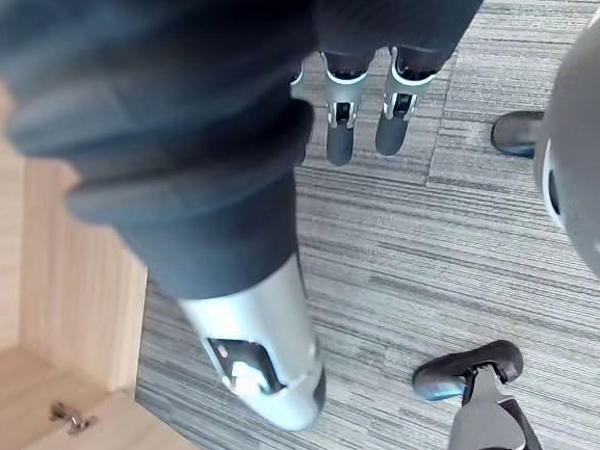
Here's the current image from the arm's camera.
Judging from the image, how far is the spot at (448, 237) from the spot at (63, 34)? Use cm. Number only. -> 59
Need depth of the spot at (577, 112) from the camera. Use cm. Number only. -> 11
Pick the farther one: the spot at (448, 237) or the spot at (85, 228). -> spot at (85, 228)
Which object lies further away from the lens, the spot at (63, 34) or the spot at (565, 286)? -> spot at (565, 286)
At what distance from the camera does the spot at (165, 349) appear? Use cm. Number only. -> 79
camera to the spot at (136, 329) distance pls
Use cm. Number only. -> 79
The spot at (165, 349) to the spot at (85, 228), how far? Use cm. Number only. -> 35
